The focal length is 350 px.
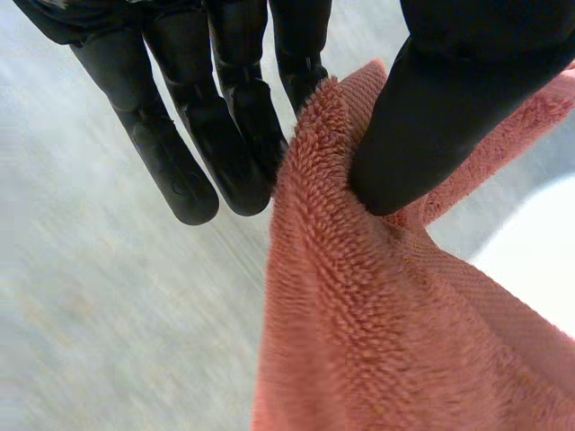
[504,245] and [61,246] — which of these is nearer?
[61,246]

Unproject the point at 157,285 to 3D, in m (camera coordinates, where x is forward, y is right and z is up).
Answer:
(0.577, -0.214, -0.111)

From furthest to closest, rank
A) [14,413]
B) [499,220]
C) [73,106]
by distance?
[499,220], [73,106], [14,413]

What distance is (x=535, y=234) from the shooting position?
0.655 metres

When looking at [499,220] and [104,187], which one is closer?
[104,187]

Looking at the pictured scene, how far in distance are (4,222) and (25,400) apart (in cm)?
26.6

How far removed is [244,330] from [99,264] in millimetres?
260

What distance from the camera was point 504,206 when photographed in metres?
0.791

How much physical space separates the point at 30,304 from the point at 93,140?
11.06 inches

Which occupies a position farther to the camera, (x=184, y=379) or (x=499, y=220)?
(x=499, y=220)

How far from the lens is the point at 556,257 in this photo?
22.07 inches

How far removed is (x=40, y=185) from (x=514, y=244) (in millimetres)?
849

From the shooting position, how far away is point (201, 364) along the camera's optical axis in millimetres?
569

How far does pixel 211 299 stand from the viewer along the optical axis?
59.4 centimetres

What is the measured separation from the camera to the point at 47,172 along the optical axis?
0.573 meters

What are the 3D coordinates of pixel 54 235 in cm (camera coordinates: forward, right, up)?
(55.6, -37.2, -2.7)

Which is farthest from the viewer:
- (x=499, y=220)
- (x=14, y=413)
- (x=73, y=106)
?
(x=499, y=220)

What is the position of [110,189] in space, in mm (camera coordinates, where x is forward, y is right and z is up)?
(591, -300, 48)

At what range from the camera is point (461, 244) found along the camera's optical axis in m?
0.740

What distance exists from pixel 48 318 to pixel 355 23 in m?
0.832

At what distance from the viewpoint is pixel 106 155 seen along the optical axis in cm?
60.2

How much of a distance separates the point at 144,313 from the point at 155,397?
12.9 cm

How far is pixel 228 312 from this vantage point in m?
0.596
